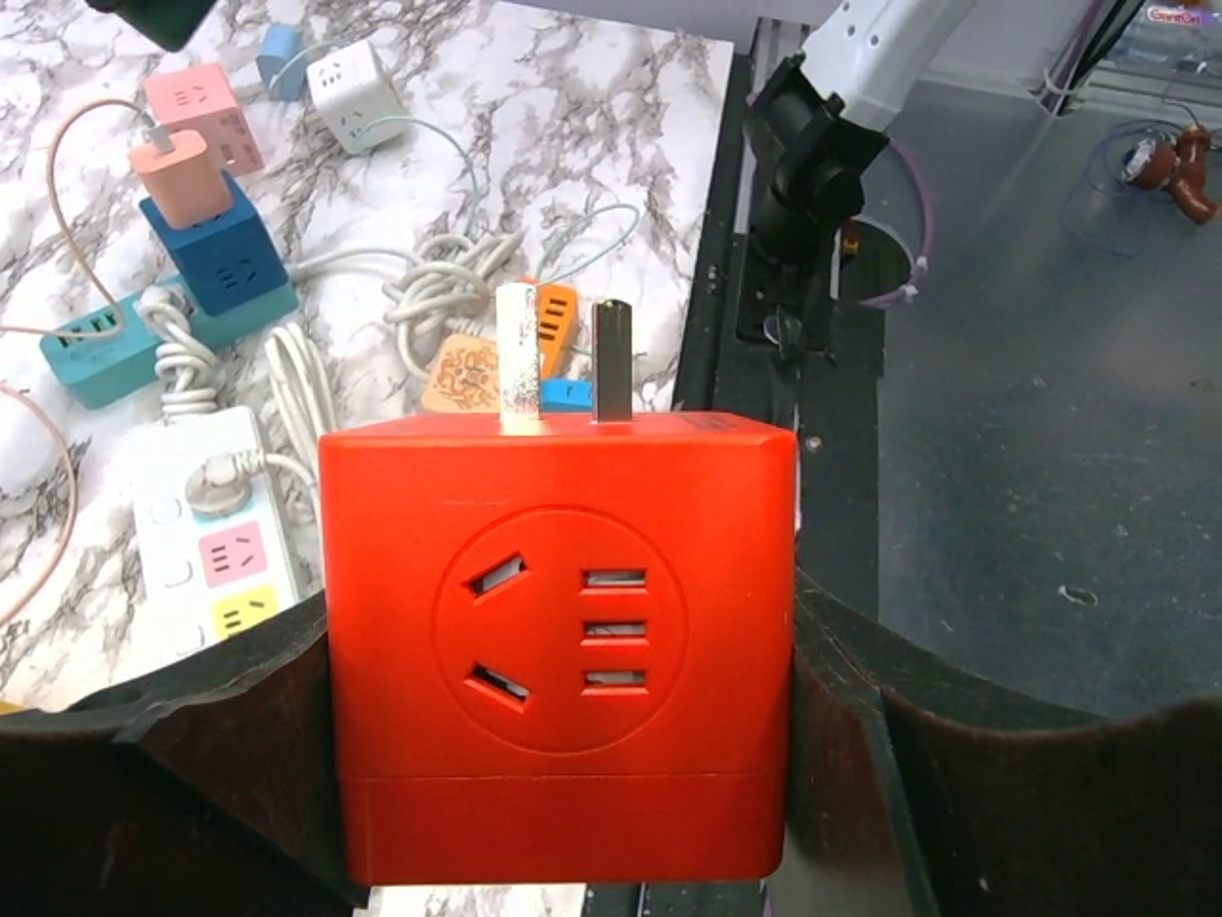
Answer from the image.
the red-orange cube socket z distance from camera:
3.6 inches
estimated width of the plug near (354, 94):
2.4 inches
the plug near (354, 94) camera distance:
22.9 inches
